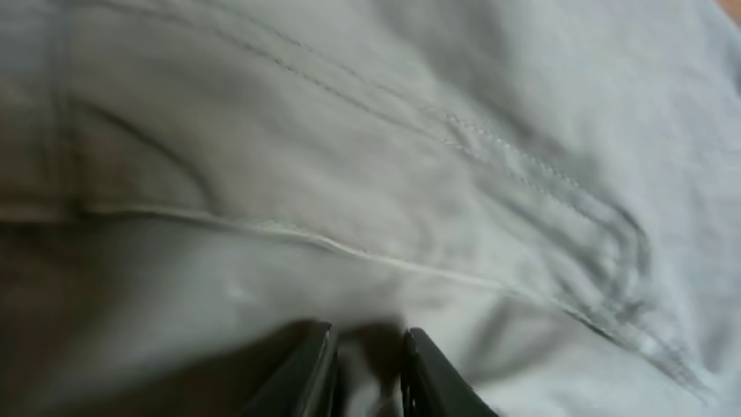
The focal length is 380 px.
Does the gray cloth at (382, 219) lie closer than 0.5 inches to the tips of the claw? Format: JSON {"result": false}
